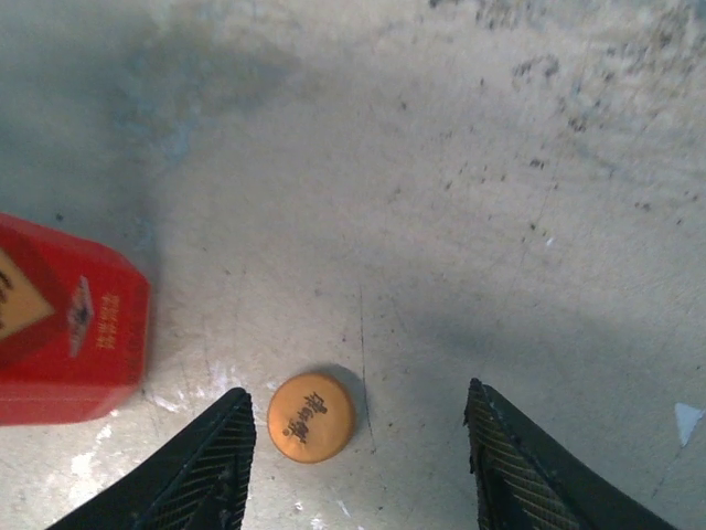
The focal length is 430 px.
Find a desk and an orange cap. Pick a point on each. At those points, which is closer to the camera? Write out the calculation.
Desk: at (463, 210), depth ≈ 17.5 cm
Orange cap: at (311, 416), depth ≈ 14.5 cm
Depths: 14.5 < 17.5
Closer: orange cap
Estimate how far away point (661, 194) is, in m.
0.172
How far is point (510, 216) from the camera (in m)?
0.173
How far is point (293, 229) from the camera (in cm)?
17.7
